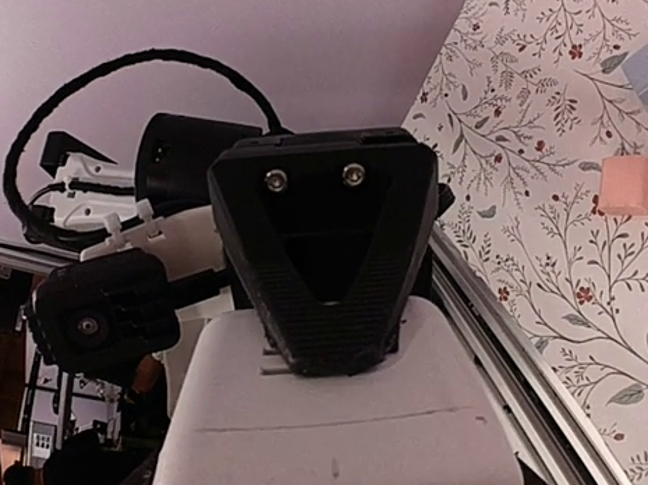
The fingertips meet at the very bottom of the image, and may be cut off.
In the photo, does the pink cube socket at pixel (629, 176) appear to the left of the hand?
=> No.
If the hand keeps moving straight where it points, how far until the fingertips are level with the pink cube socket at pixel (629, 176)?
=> Around 0.234m forward.
